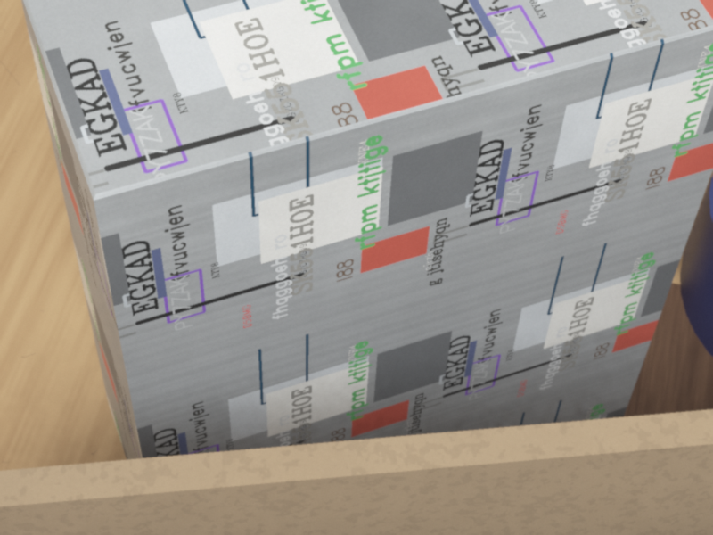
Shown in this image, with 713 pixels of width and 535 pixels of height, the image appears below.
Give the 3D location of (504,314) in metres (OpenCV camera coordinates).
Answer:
(0.041, 0.013, 0.419)

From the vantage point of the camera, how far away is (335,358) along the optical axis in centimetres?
40.4

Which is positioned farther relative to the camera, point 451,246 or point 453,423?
point 453,423

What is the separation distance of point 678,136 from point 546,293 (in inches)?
2.50

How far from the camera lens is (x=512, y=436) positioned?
315 mm

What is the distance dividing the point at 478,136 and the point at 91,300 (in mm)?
139

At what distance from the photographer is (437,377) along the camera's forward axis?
17.12 inches

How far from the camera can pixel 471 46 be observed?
340 millimetres

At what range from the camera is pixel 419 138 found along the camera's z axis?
338 mm

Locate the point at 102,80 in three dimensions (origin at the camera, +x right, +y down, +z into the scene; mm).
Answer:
(-56, -41, 331)

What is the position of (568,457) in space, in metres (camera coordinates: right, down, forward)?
(0.044, 0.040, 0.313)

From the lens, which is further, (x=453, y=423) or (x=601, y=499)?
(x=453, y=423)

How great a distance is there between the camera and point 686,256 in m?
0.54

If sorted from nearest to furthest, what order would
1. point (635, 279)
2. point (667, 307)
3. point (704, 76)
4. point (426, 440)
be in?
1. point (426, 440)
2. point (704, 76)
3. point (635, 279)
4. point (667, 307)

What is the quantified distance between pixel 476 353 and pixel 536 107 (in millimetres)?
106

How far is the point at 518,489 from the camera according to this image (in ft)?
1.06

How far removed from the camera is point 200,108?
328 mm

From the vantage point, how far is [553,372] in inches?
18.13

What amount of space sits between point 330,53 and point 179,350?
86mm

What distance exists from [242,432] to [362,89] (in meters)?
0.13

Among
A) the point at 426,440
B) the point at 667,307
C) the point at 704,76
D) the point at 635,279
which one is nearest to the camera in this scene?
the point at 426,440

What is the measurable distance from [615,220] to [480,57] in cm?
8.2

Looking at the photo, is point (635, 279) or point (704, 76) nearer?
point (704, 76)
